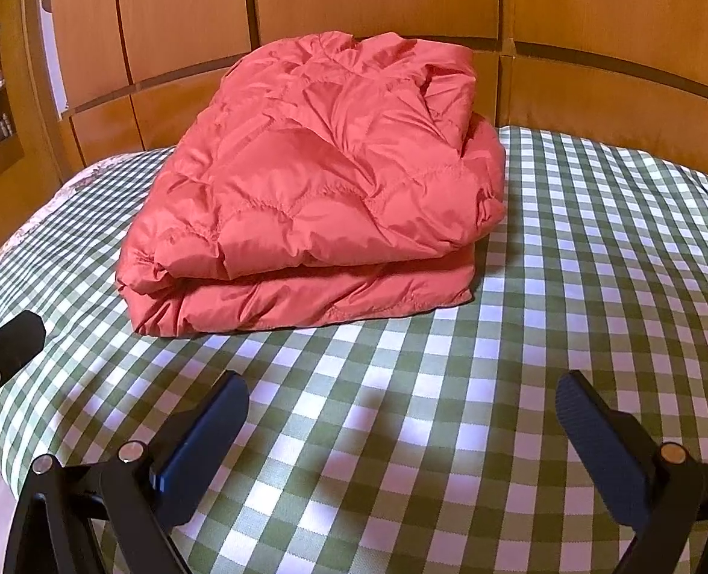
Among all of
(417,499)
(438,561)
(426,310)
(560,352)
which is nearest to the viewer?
(438,561)

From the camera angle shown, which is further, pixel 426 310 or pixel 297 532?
pixel 426 310

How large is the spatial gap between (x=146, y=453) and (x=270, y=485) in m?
0.096

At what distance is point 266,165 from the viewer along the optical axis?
19.6 centimetres

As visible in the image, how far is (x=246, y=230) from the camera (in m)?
0.183

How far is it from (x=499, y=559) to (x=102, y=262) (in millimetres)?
399

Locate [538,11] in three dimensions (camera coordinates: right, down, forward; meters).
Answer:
(0.247, -0.390, 0.362)

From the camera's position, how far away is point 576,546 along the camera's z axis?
104 millimetres

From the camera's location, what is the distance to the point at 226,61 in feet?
1.798

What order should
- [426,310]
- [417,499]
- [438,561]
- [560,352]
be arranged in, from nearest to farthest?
[438,561]
[417,499]
[560,352]
[426,310]

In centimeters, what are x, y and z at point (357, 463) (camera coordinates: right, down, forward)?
(0.0, 8.0, 15.4)

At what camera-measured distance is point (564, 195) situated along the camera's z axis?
303 mm

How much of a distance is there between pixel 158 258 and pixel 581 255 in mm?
285

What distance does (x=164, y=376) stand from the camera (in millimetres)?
208

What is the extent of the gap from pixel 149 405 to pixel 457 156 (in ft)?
0.756

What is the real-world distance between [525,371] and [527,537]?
0.292ft

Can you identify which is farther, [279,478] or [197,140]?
[197,140]

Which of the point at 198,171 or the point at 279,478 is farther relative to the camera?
the point at 198,171

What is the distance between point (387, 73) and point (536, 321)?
20.5cm

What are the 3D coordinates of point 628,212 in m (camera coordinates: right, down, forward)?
(0.260, -0.070, 0.276)

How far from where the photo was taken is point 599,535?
0.341 feet

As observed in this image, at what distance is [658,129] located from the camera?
1.283 ft

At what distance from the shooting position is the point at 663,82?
13.37 inches
